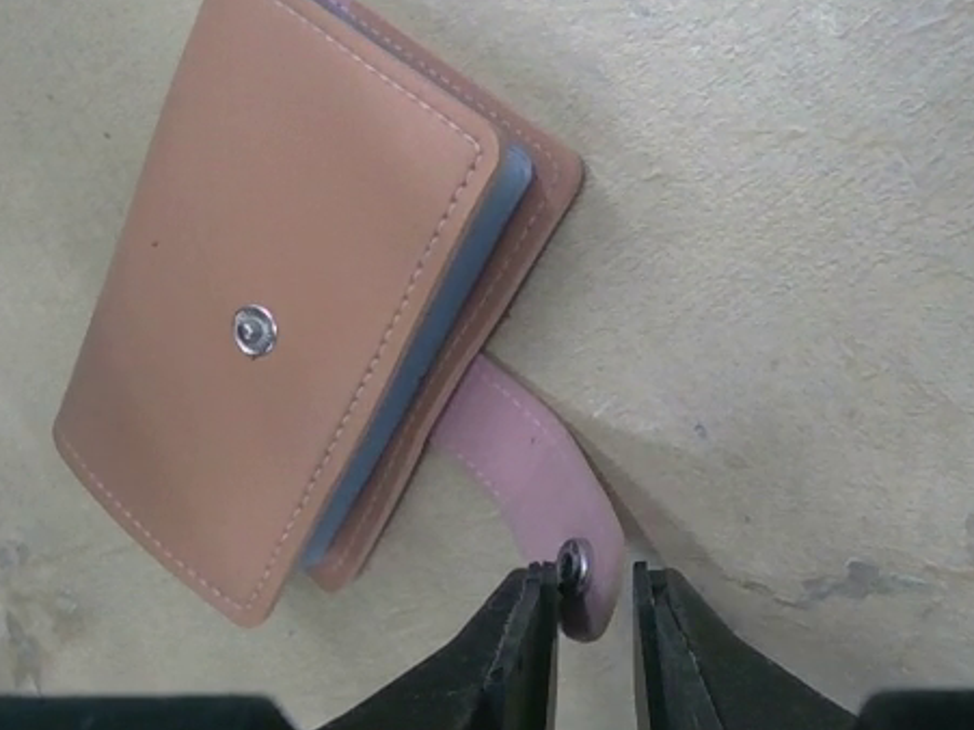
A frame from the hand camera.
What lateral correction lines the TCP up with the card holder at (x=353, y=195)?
3.9 cm to the left.
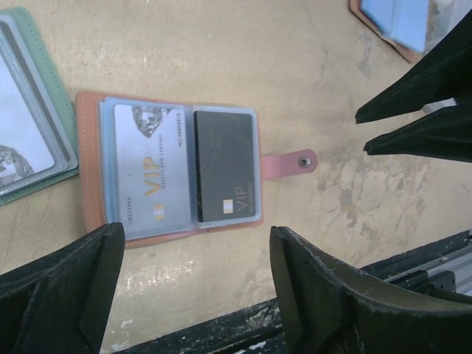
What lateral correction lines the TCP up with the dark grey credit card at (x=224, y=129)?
1.8 cm to the right.
